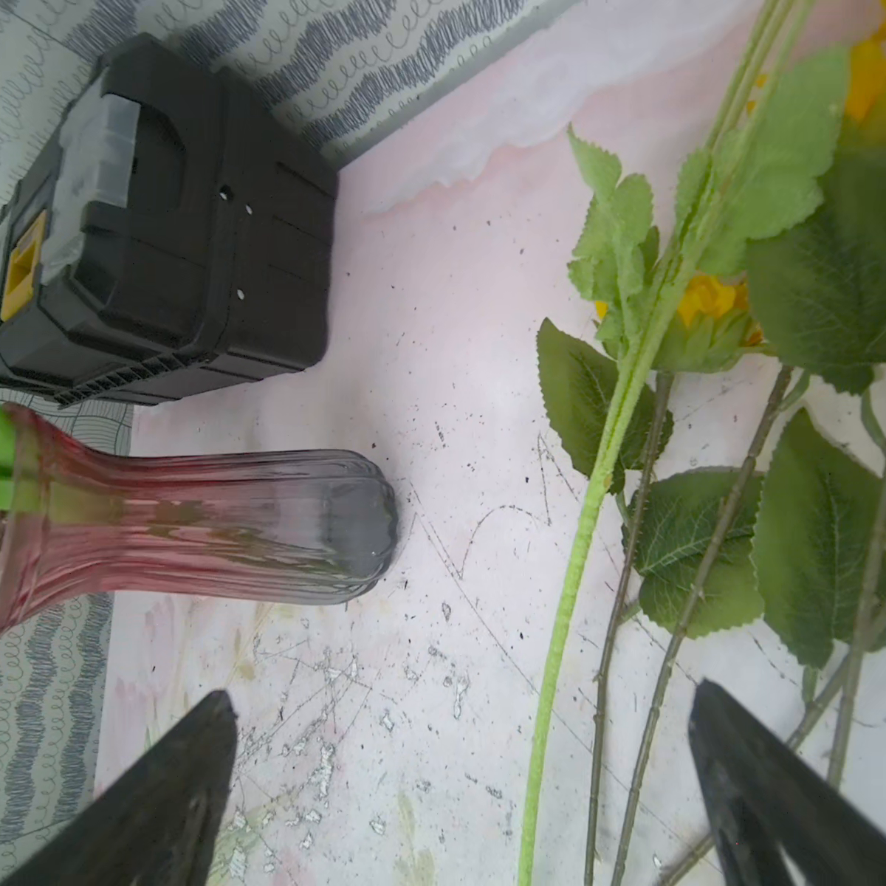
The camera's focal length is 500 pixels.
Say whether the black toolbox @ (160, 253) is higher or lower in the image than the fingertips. higher
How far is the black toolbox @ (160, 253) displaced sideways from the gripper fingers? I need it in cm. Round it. 20 to the left
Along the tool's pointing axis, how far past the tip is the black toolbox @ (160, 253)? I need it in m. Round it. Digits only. 0.28
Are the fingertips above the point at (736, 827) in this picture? yes
